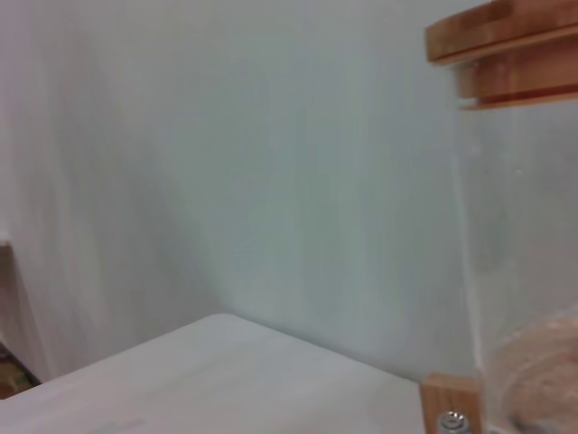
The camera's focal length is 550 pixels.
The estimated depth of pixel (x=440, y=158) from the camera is 48.0 centimetres.
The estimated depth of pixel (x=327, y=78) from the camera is 55.7 centimetres.
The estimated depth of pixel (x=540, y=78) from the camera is 18.5 centimetres.
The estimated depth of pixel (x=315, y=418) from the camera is 54.6 centimetres.
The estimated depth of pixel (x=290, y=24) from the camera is 57.6 centimetres.
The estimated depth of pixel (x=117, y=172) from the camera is 103.2 centimetres.
